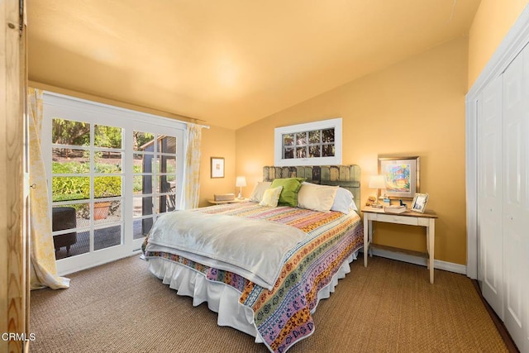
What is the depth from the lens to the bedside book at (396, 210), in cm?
274.6
